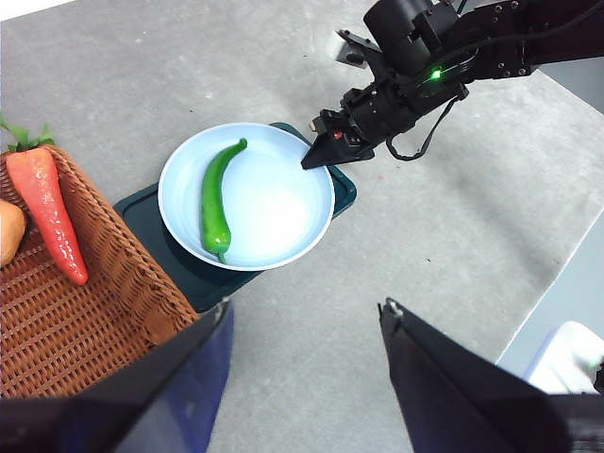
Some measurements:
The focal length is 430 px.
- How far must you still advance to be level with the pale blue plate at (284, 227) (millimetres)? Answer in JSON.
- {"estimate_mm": 372}
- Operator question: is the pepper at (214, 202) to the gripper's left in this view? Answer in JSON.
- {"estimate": true}
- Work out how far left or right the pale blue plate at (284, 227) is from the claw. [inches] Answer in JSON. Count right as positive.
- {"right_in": -1.2}
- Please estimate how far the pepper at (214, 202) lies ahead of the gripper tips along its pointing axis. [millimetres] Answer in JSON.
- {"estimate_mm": 348}
